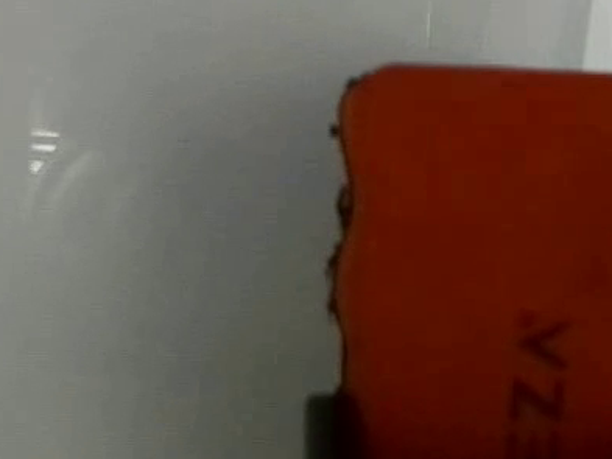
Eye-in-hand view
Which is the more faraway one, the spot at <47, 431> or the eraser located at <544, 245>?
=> The spot at <47, 431>
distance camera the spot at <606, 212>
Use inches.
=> ~5.8 inches
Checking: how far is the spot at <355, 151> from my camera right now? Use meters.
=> ~0.146 meters
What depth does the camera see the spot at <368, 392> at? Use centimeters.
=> ~15.0 centimeters
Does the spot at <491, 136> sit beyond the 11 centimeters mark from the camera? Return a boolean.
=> True
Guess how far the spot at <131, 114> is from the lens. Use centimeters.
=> ~19.2 centimeters
